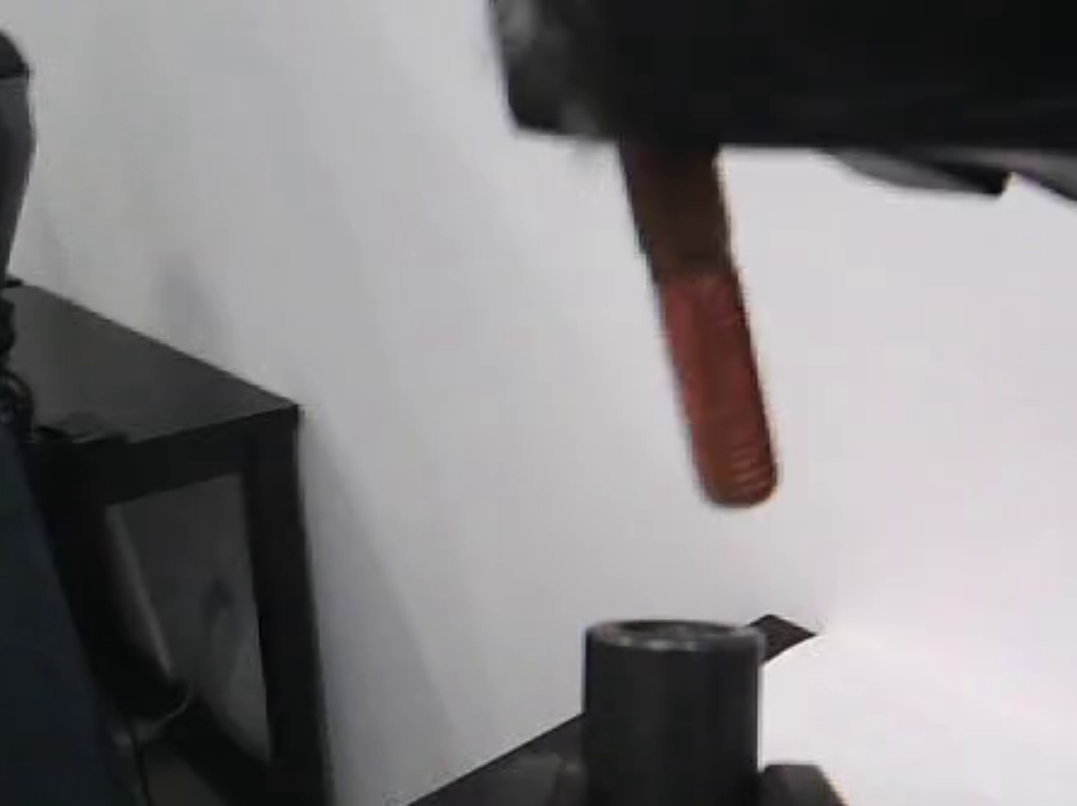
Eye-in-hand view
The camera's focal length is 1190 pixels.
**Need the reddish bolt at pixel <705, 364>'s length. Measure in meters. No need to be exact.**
It comes to about 0.04 m.

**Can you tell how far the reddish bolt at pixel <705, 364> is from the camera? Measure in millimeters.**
Looks like 119 mm.

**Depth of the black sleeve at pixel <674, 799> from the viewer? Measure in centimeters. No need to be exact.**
Looks like 11 cm.

